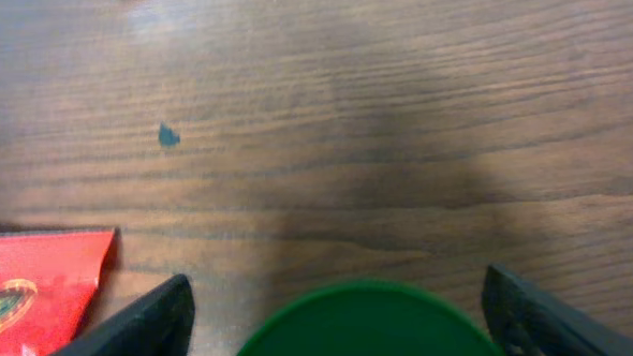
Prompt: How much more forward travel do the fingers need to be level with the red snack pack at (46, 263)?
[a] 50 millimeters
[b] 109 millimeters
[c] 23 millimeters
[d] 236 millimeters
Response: a

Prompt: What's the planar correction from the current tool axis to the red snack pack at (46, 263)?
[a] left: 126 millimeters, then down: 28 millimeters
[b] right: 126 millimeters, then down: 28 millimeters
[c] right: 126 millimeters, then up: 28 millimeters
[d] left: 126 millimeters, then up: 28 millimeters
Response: a

